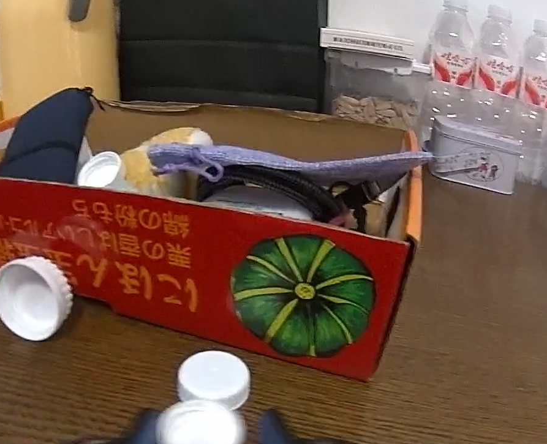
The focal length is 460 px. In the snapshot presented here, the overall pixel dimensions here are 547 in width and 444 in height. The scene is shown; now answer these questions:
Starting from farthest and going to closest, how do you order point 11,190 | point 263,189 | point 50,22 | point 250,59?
point 250,59, point 50,22, point 263,189, point 11,190

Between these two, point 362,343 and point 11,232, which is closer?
point 362,343

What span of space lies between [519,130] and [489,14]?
0.16 m

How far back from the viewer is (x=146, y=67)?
1.805ft

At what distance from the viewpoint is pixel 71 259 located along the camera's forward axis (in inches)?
8.32

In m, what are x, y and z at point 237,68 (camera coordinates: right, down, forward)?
(-0.038, -0.187, 0.528)

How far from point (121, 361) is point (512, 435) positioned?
0.18m

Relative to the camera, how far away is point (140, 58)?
1.792 feet

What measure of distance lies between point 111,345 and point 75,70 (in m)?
0.34

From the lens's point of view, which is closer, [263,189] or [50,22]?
[263,189]

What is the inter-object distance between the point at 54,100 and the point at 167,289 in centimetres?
19.1

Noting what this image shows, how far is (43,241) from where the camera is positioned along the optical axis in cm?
21.1

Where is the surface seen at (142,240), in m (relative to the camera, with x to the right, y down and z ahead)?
(-0.057, 0.007, 0.193)

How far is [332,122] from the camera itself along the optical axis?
376 millimetres

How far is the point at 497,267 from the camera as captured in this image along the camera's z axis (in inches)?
12.36

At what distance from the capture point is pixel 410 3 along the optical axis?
1.819 ft

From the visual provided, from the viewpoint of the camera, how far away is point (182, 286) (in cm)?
19.8

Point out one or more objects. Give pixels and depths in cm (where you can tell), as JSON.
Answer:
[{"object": "tin", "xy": [476, 163], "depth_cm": 48.2}, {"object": "white bottle cap", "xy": [203, 436], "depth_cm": 13.3}, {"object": "red cardboard box", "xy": [148, 264], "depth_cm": 19.8}, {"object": "purple knit bag", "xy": [289, 160]}]
